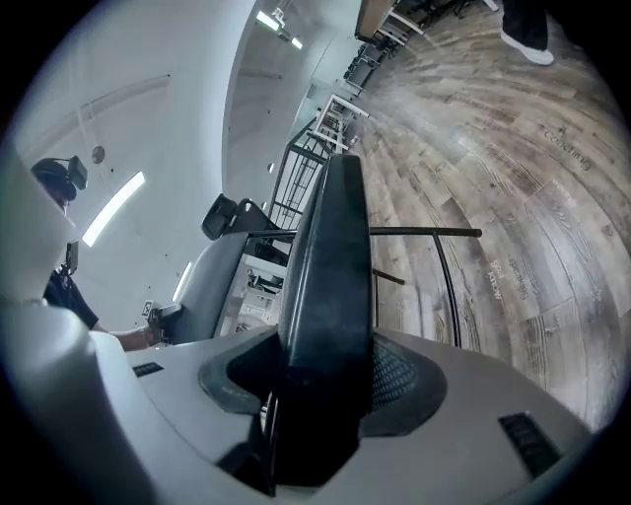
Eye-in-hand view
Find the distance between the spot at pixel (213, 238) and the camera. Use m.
0.891 meters
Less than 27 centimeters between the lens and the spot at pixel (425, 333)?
no
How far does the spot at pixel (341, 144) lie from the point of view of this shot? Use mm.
2452 millimeters
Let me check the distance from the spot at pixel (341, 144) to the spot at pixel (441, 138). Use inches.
92.6 inches
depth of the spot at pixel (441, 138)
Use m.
0.575 meters
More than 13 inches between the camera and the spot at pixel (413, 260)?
yes
